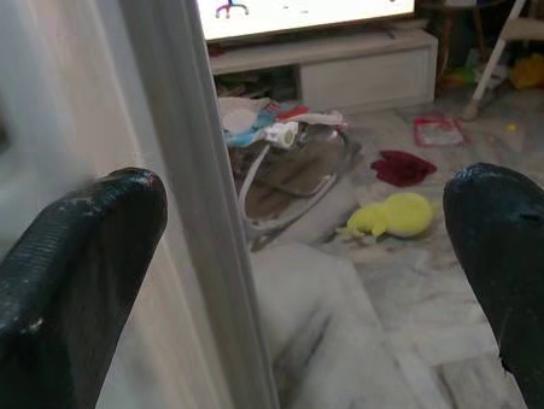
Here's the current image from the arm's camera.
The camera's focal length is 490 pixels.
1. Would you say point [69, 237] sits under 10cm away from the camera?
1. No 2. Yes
2
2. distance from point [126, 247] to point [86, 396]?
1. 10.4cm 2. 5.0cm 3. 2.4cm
3
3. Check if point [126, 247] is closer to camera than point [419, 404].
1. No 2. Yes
2
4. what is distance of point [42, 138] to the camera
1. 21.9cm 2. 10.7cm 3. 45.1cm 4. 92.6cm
2
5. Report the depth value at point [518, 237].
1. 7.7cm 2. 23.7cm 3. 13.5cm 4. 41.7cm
1
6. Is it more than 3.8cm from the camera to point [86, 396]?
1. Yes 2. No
1
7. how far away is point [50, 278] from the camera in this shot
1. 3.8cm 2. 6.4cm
2
